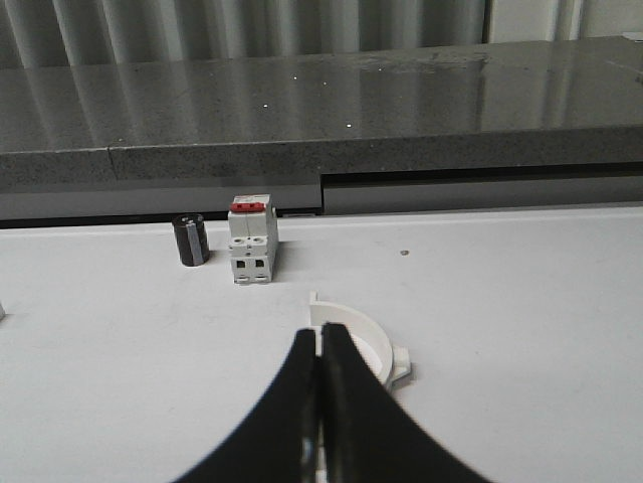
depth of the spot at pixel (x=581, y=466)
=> 28.1 centimeters
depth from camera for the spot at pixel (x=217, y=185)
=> 56.3 centimeters
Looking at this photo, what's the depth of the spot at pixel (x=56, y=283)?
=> 48.7 centimeters
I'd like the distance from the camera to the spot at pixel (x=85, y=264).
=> 51.7 centimeters
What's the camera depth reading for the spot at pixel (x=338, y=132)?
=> 54.2 centimeters
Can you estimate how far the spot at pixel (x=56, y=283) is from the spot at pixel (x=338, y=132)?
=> 32.4 centimeters
